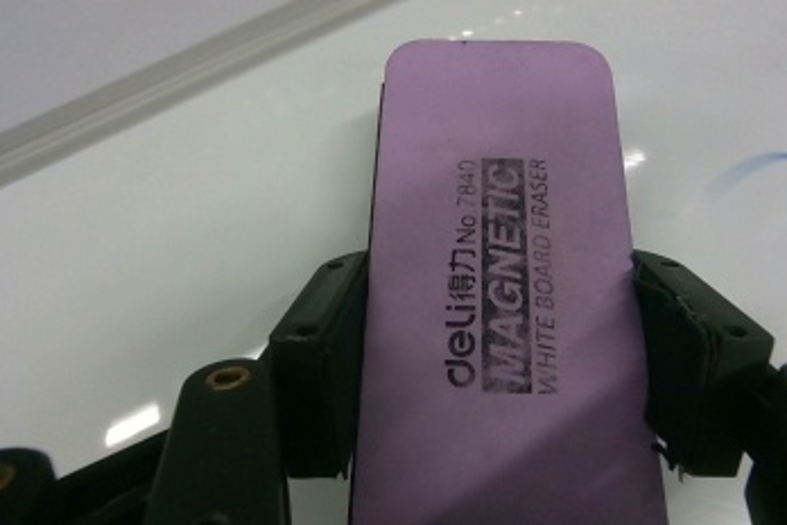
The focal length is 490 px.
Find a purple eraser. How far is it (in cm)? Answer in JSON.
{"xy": [505, 455], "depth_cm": 7.5}
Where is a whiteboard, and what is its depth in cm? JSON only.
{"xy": [148, 247], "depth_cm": 13.2}
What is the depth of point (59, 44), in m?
0.169
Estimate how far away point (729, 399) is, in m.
0.066
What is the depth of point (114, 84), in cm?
15.1
